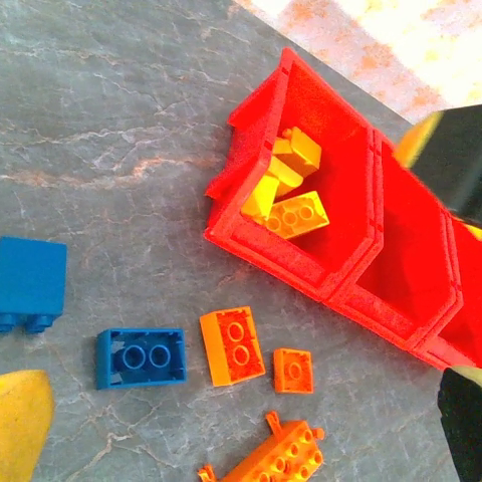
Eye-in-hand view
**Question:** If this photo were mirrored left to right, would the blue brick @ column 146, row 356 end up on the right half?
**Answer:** yes

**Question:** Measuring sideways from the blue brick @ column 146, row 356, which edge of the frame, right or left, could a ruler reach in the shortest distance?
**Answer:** left

